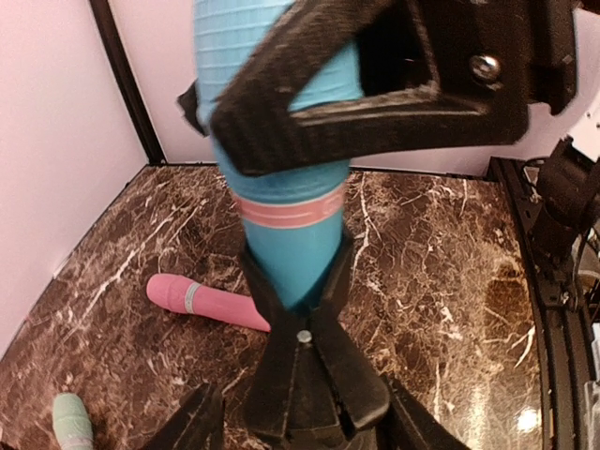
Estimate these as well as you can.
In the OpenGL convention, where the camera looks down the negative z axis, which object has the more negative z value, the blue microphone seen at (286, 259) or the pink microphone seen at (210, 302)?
the pink microphone
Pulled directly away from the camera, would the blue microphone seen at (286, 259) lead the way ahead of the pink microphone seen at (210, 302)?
no
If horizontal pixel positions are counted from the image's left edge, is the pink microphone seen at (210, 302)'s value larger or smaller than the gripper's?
smaller
